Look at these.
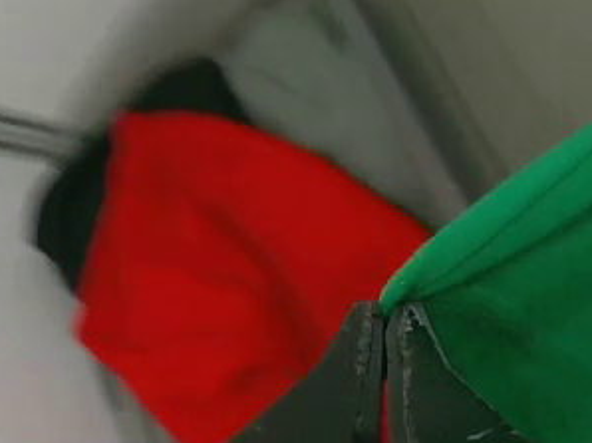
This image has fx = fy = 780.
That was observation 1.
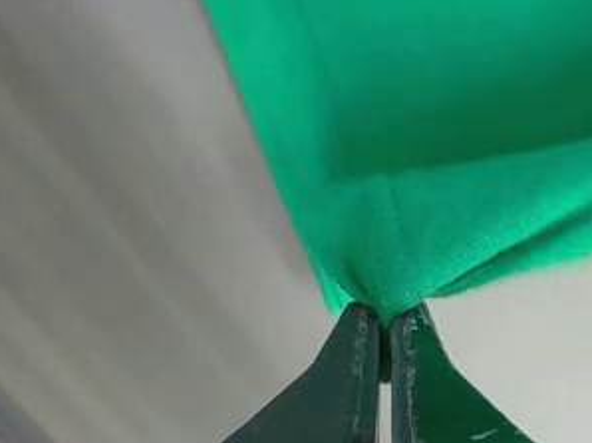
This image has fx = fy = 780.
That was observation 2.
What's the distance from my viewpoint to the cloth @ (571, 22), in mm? 162 millimeters.
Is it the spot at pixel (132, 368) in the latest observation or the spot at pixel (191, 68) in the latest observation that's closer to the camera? The spot at pixel (191, 68) in the latest observation.
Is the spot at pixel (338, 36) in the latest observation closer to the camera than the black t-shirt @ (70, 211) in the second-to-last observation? Yes.
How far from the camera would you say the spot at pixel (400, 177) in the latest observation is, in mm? 176 millimeters.
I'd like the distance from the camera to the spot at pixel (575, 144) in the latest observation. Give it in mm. 169 millimeters.
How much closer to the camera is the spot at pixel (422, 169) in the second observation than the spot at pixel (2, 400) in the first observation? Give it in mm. 351 millimeters.
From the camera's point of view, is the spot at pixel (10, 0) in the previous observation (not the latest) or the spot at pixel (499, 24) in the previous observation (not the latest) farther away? The spot at pixel (10, 0) in the previous observation (not the latest).
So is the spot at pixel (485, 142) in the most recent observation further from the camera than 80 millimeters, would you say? Yes.
